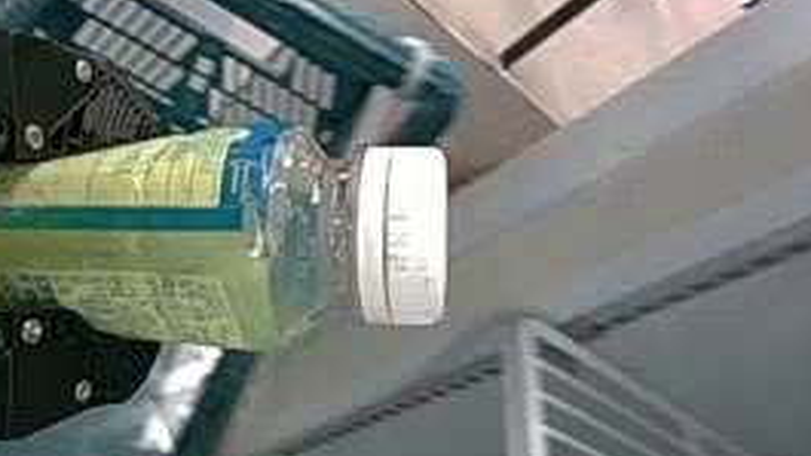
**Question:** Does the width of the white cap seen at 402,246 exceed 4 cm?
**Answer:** No

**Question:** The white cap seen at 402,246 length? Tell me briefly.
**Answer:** I'd say 3.9 cm.

